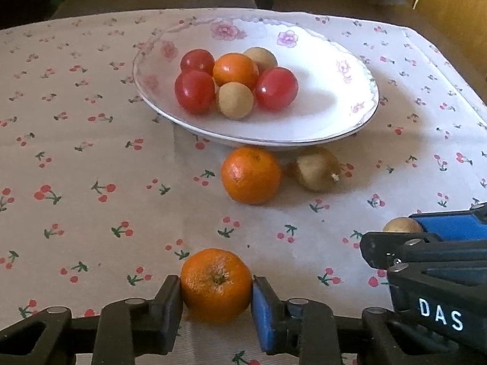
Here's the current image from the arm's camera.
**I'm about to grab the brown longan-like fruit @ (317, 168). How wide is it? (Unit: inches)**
roughly 1.1 inches

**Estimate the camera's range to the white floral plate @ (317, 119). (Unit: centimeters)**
roughly 26.1 centimeters

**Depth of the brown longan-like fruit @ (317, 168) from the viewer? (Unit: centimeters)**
roughly 20.9 centimeters

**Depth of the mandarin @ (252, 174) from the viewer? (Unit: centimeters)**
roughly 19.8 centimeters

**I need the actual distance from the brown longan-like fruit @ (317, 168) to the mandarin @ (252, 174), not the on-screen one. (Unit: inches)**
roughly 1.7 inches

